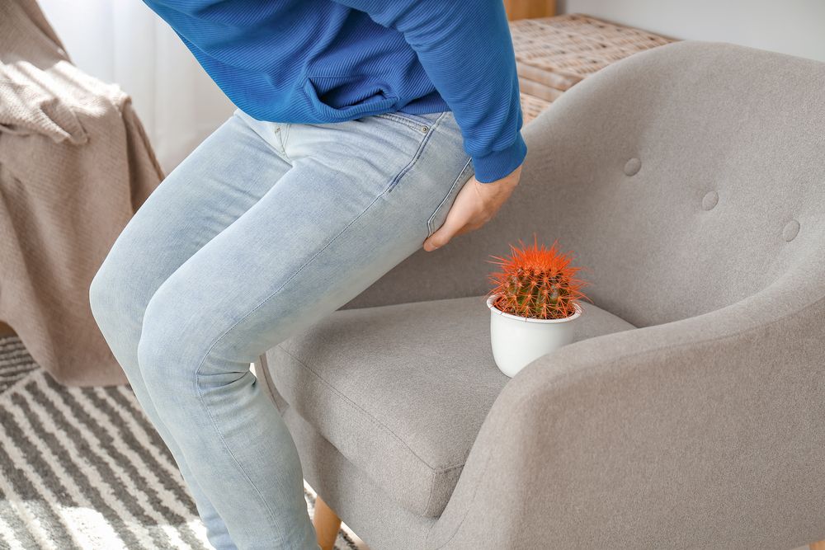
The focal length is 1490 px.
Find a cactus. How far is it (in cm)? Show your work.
Pixel: (537, 283)
Endpoints: (490, 275), (588, 298)
Size in pixels = √((588 - 490)² + (298 - 275)²) = 101 px
Physical size ≈ 13.1 cm
Distance = focal length × physical size / size in pixels = 1490 × 13.1 / 101 = 193.3 cm
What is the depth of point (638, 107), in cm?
226.9
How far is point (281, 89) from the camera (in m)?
1.907
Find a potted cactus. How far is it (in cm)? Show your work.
Pixel: (531, 304)
Endpoints: (510, 375), (553, 243)
Size in pixels = √((553 - 510)² + (375 - 243)²) = 139 px
Physical size ≈ 18.0 cm
Distance = focal length × physical size / size in pixels = 1490 × 18.0 / 139 = 192.9 cm
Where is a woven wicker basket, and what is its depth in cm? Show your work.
Pixel: (569, 53)
Endpoints: (518, 71), (670, 38)
Size in pixels = √((670 - 518)² + (71 - 38)²) = 156 px
Physical size ≈ 31.8 cm
Distance = focal length × physical size / size in pixels = 1490 × 31.8 / 156 = 303.7 cm
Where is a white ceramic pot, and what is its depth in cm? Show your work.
Pixel: (525, 337)
Endpoints: (491, 342), (572, 328)
Size in pixels = √((572 - 491)² + (342 - 328)²) = 82 px
Physical size ≈ 10.8 cm
Distance = focal length × physical size / size in pixels = 1490 × 10.8 / 82 = 196.2 cm
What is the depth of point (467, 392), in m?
1.920
